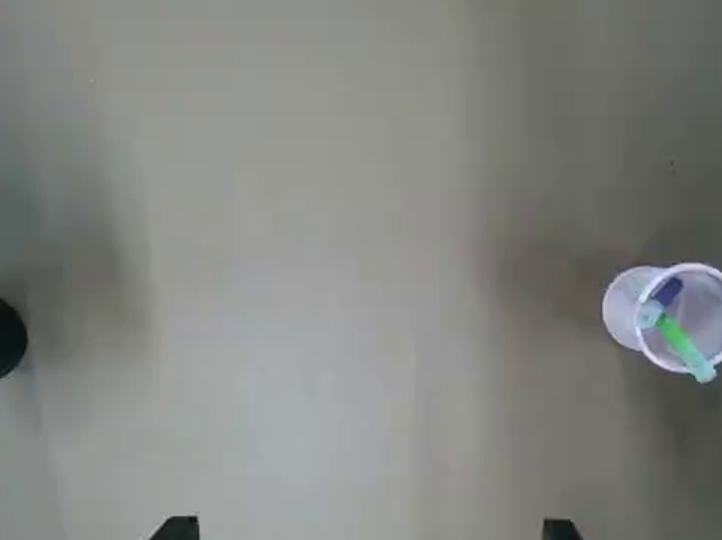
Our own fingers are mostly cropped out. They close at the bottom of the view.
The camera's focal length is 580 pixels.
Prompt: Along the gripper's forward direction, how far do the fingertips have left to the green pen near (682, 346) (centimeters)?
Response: Around 33cm to go.

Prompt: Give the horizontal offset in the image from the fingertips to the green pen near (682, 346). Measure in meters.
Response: 0.23m right or so.

